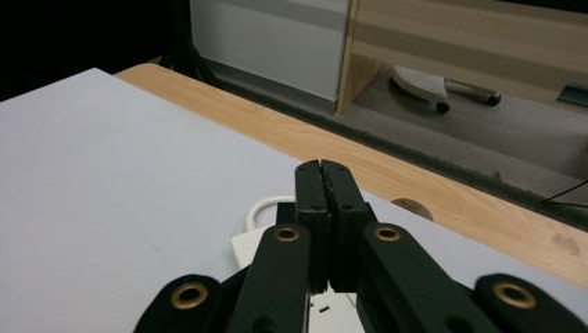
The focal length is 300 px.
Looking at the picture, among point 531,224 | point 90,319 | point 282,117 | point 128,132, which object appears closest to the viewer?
point 90,319

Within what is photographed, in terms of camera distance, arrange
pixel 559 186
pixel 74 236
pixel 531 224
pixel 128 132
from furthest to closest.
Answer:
pixel 559 186 > pixel 128 132 > pixel 531 224 > pixel 74 236

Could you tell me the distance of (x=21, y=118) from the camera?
0.40 metres

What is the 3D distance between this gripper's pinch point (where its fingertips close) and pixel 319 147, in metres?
0.30

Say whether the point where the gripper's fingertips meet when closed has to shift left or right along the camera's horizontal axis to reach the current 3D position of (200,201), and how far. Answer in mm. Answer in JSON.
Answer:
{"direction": "left", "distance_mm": 103}

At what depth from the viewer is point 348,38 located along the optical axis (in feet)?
4.35

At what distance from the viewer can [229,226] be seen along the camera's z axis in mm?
284

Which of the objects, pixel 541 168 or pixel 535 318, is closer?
pixel 535 318

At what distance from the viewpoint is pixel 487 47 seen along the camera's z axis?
3.650 feet

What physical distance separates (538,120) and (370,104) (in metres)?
0.92

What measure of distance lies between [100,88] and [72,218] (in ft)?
0.88

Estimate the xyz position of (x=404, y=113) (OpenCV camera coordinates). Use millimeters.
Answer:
(607, -290, 1650)

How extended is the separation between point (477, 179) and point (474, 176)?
0.02 meters

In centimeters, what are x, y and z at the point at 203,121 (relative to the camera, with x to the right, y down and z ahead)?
(-12.3, -6.1, 40.9)

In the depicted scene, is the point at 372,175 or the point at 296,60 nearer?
the point at 372,175

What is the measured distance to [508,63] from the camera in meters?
1.10

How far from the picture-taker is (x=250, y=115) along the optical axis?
0.46 meters

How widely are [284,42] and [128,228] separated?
1390 millimetres

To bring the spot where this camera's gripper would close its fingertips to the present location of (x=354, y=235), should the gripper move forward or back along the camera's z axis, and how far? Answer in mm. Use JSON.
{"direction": "back", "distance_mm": 37}

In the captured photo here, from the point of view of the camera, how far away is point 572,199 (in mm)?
1220

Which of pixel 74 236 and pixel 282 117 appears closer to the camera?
pixel 74 236

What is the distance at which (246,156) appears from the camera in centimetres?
36.0

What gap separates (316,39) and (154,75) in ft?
3.33

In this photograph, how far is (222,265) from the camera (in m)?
0.25

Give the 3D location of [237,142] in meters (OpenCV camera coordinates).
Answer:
(-0.070, -0.030, 0.379)

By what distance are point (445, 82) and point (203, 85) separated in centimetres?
178.5

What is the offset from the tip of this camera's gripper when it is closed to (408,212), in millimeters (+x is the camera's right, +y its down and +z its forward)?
(107, 41, 192)
